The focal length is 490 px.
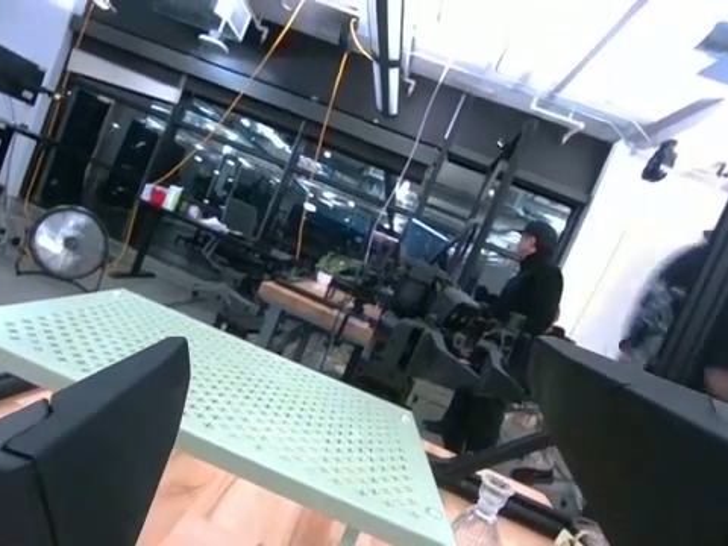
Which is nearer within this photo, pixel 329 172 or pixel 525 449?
pixel 525 449

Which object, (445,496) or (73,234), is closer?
(445,496)

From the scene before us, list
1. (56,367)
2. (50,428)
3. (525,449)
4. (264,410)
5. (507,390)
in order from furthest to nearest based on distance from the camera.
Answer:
(525,449), (507,390), (264,410), (56,367), (50,428)

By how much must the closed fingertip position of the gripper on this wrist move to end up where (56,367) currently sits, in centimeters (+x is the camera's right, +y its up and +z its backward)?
(-17.0, -3.2, -14.6)

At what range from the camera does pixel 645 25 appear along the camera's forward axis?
3.48 meters

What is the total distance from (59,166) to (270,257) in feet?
7.38

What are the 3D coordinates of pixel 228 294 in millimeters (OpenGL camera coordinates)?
(-1388, -224, -4900)

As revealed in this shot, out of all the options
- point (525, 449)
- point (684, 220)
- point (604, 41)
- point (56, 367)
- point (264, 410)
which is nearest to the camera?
point (56, 367)

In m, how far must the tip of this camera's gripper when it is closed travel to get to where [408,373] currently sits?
0.50

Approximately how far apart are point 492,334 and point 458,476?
0.24m

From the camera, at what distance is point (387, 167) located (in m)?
4.95

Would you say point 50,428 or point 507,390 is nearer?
point 50,428

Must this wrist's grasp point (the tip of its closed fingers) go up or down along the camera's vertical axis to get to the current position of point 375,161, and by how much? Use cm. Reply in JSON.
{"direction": "up", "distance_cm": 113.1}

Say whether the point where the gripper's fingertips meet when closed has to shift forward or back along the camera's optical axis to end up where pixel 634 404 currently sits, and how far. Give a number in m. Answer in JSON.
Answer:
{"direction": "back", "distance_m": 0.029}

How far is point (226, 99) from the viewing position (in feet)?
16.06

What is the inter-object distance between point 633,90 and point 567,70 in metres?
0.54

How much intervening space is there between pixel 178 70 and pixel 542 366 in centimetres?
557.5

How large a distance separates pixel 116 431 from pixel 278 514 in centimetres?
47.3

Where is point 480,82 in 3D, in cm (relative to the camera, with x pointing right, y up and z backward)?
(110.9, 184.2, -488.4)

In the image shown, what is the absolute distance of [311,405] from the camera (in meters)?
0.38

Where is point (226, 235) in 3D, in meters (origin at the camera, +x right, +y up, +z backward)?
(-1.375, 0.370, -4.807)

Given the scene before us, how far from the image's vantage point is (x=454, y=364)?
0.62 m

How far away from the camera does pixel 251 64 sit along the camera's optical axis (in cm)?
492.0

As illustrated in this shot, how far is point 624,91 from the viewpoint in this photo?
4302 millimetres

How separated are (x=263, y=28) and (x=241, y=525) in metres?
5.31

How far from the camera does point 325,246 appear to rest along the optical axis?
192.49 inches

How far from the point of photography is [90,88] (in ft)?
15.45
